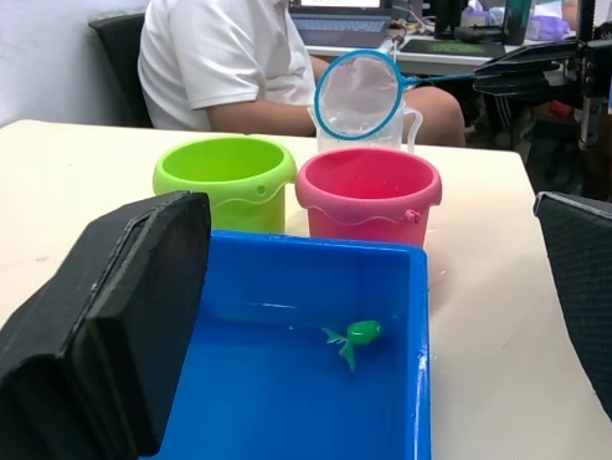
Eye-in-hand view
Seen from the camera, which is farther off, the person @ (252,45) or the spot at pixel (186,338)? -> It would be the person @ (252,45).
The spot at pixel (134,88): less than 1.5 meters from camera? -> yes
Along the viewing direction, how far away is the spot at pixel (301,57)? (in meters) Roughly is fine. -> Close to 1.03 meters.
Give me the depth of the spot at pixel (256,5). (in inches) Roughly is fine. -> I'd say 36 inches.
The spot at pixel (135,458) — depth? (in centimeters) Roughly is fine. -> 7 centimeters or so.
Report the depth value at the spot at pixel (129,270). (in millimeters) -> I'd say 65 millimeters.
